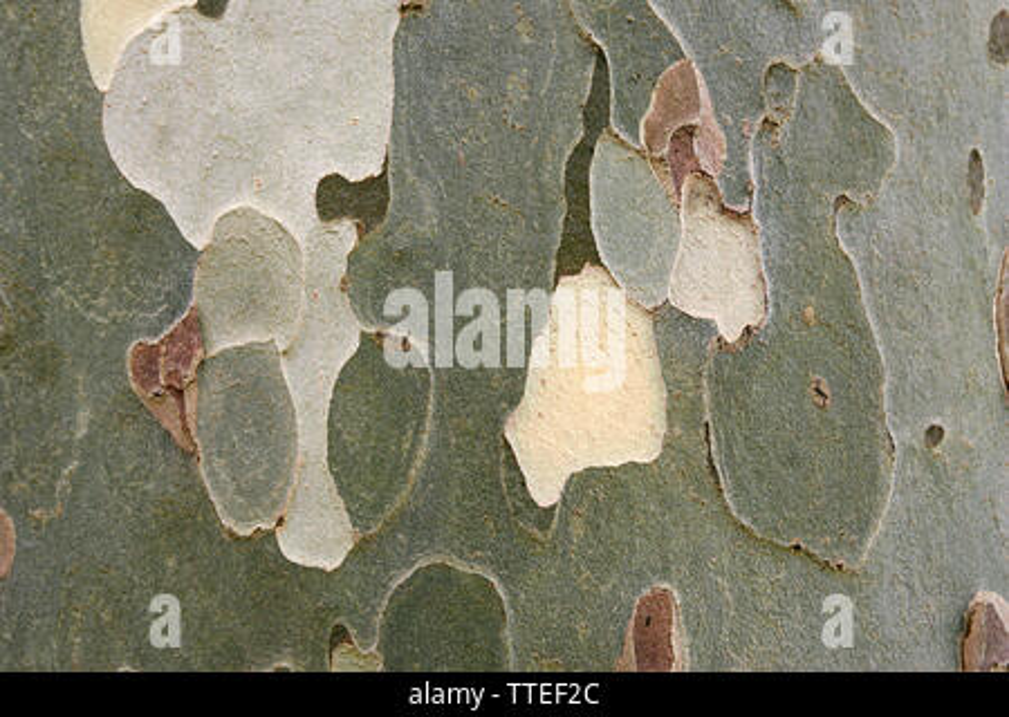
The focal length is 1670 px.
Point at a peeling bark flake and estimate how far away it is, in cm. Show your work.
Location: (171, 377)
Edge pixels: (171, 328), (182, 449)
Apparent span = √((182 − 171)² + (449 − 328)²) = 121 px
Physical span ≈ 3.5 cm
Distance from the camera = focal length × physical span / apparent span = 1670 × 3.5 / 121 = 48.3 cm
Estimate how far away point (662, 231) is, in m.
0.492
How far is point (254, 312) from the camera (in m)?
0.484
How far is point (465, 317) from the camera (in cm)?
48.0
